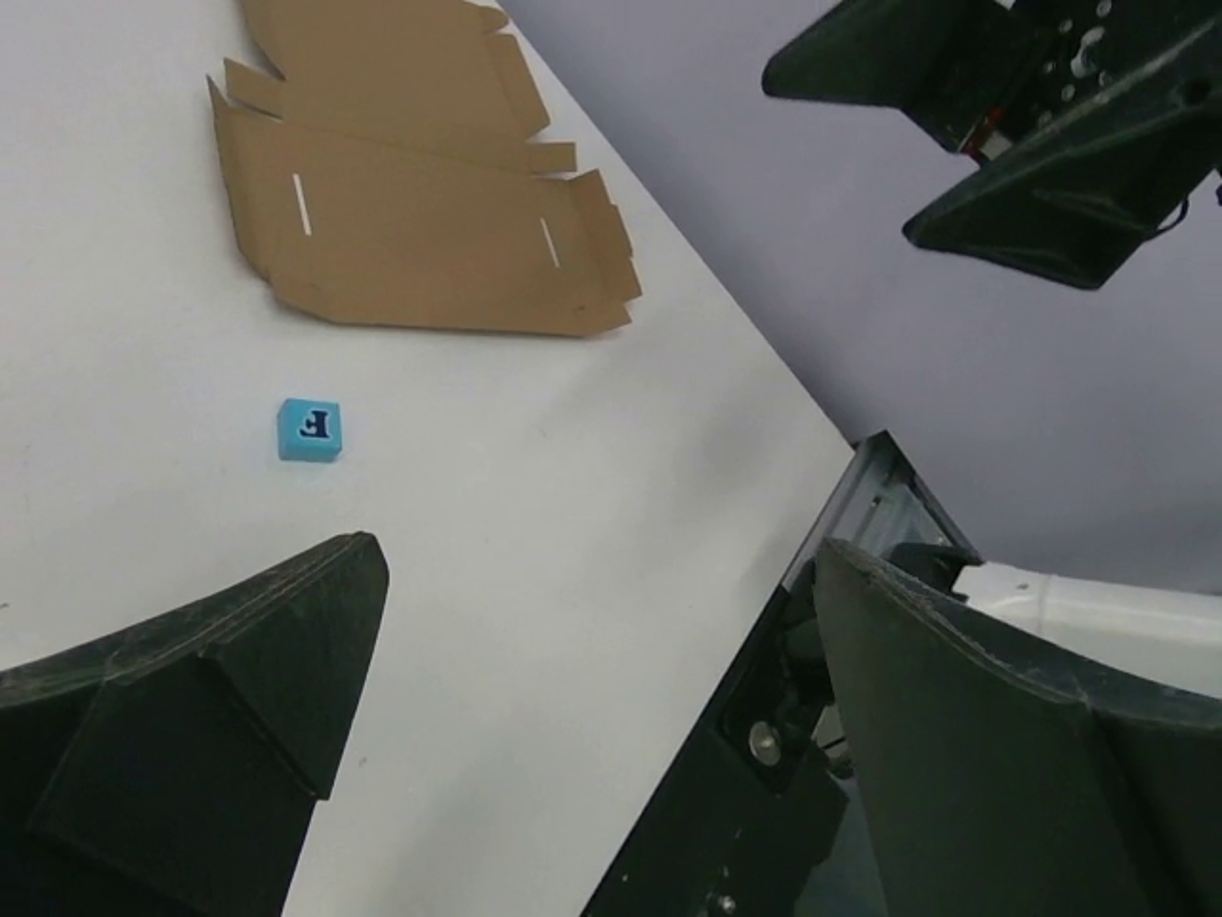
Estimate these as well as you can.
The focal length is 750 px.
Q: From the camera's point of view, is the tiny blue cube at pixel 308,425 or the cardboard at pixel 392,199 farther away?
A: The cardboard
